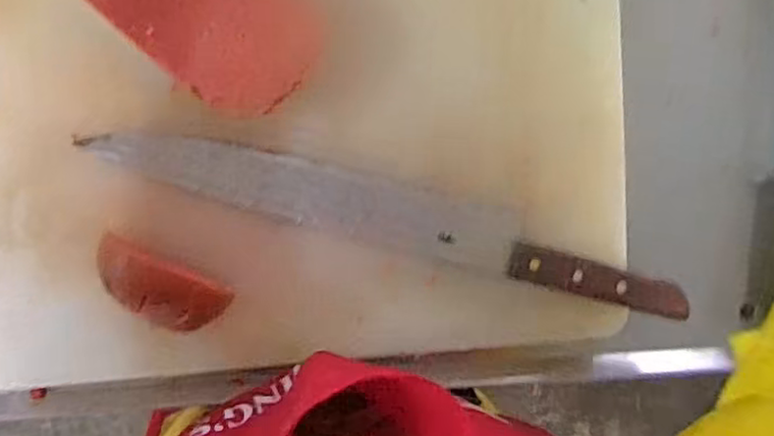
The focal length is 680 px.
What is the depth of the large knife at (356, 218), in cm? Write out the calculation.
Edge pixels: (73, 140), (686, 299)
True size parallel to the image plane ≈ 42.1 cm
Size in pixels = √((686 − 73)² + (299 − 140)²) = 633 px
Depth = focal length × true size / size in pixels = 680 × 42.1 / 633 = 45.2 cm
